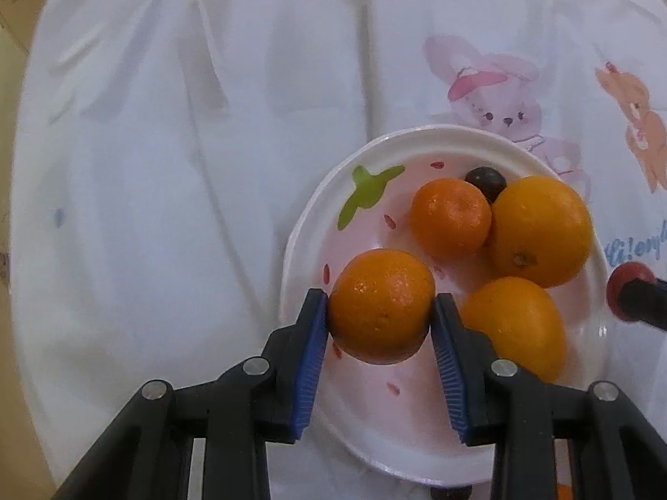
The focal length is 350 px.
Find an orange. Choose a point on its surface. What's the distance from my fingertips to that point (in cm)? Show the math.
Where the fingertips would meet: pixel (378, 305), depth ≈ 13.1 cm
Orange: pixel (377, 311), depth ≈ 10.6 cm
Ahead = object depth - fingertip depth = 10.6 - 13.1 = -2.5 cm
Right of the fingertips ≈ 0.0 cm
Down from the fingertips ≈ -0.4 cm
Distance = √(ahead² + right² + down²) = √((-2.5)² + 0.0² + (-0.4)²) = 2.5 cm
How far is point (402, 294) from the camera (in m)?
0.110
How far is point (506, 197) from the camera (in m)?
0.175
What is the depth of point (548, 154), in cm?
22.4
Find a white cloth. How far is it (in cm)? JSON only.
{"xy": [242, 18], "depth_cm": 19.7}
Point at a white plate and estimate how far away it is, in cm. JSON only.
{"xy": [387, 413], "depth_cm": 15.4}
